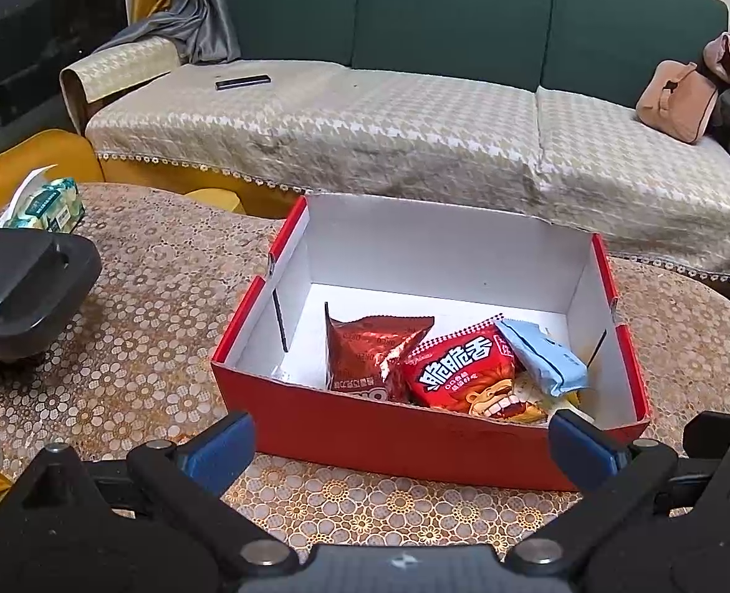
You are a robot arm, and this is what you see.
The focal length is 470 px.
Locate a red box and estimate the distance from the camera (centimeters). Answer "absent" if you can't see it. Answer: x=408, y=453, 29 centimetres
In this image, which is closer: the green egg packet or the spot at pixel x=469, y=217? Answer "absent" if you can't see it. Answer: absent
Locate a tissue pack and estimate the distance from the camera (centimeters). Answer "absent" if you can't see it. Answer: x=47, y=203, 52 centimetres
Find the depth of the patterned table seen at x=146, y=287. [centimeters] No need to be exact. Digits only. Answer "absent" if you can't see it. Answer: 49
